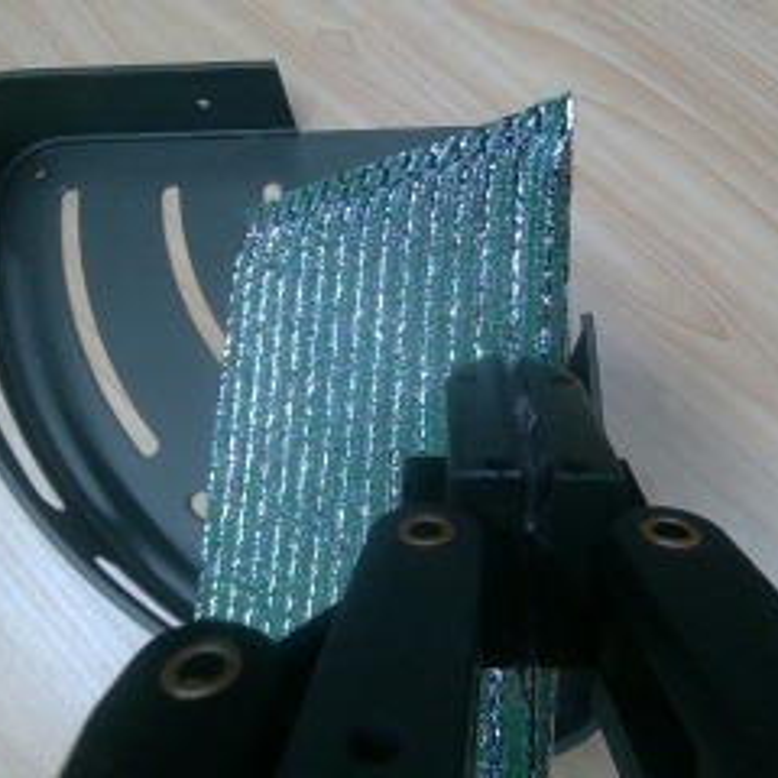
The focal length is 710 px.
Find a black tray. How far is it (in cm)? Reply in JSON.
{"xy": [111, 134], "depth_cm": 28.1}
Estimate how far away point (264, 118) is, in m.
0.277
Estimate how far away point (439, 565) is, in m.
0.068
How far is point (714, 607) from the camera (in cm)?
6.1
